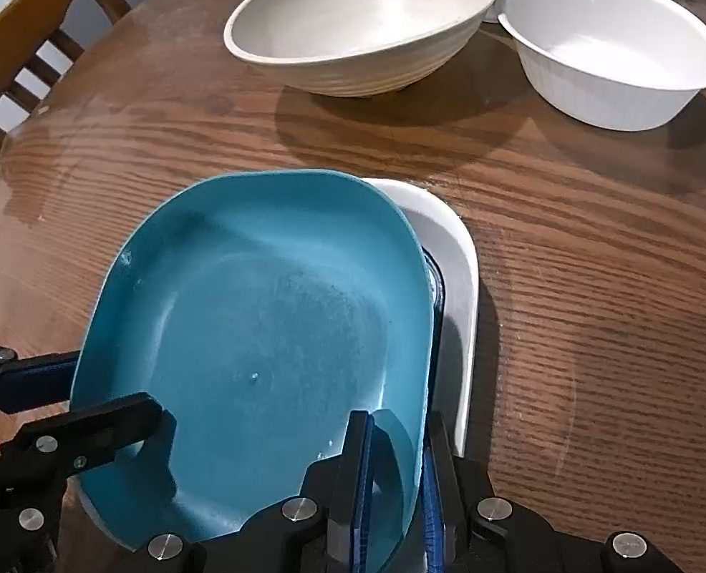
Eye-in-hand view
**Along the viewing direction, how far away is the spot at 385,252?**
Roughly 0.139 m.

**How far from the camera would you say the spot at 452,98 is?**
Roughly 0.213 m.

**Quick one: depth of the spot at 562,373?**
Roughly 0.138 m.

**Compare the depth of the spot at 510,114 and the spot at 605,473. Which is farther?**
The spot at 510,114.

**What's the camera's distance to the spot at 145,443?**
Roughly 0.141 m.

**What's the range from the camera to the spot at 329,373?**
Roughly 0.137 m.

